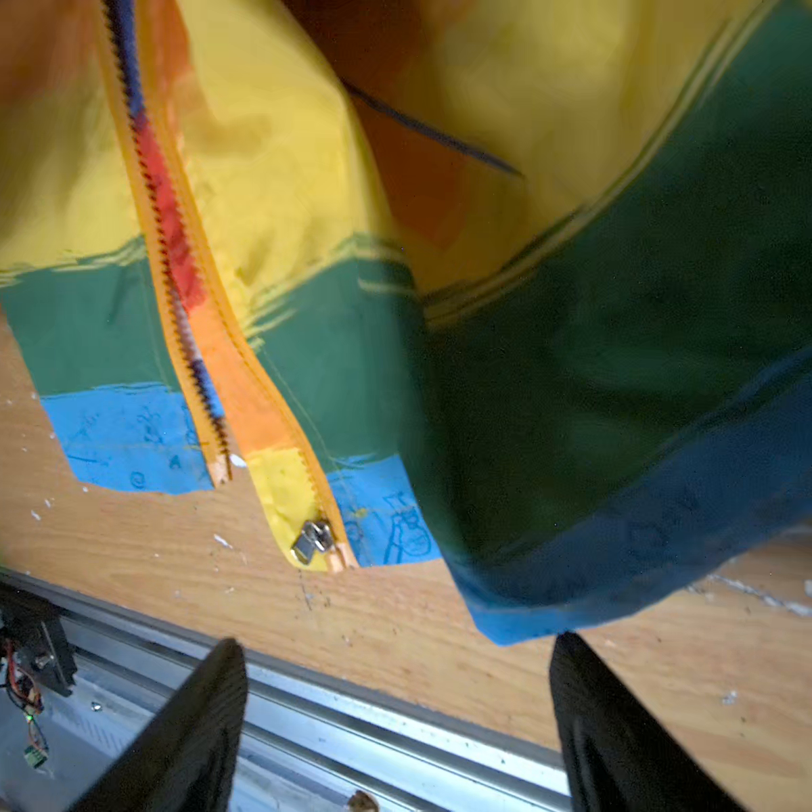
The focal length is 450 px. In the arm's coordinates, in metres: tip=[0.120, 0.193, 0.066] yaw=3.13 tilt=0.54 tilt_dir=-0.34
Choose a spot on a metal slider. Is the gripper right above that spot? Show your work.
Metal slider: at (313, 540)
Spot straight below the gripper: (479, 519)
Gap right in the image ≈ -0.064 m
Gap up in the image ≈ -0.025 m
Image right, in the arm's axes = (cos(yaw), sin(yaw)) = (cos(3.13), sin(3.13)) = (-1.000, 0.012)
Image up, in the arm's axes = (-sin(yaw), cos(yaw)) = (-0.012, -1.000)
Move = gap right * image right + gap up * image up = -0.064 * (-1.000, 0.012) + (-0.025) * (-0.012, -1.000) = (0.064, 0.024) m
Target = tip + move = (0.120, 0.193) + (0.064, 0.024) = (0.184, 0.217) m
Distance to move = sqrt(0.064^2 + 0.024^2) = 0.068 m
Lined up (within 0.02 m)? 0.068 >= 0.02, so no
